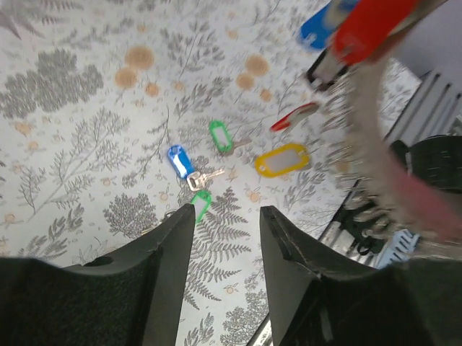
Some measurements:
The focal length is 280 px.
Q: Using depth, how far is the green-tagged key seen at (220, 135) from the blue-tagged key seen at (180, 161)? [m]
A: 0.072
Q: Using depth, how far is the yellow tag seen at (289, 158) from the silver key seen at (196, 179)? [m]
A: 0.146
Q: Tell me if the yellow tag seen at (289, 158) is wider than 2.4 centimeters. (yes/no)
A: yes
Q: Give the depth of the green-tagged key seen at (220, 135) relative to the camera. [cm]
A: 40.1
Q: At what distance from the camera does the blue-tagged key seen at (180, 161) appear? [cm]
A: 36.9
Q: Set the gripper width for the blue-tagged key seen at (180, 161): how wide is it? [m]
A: 0.023
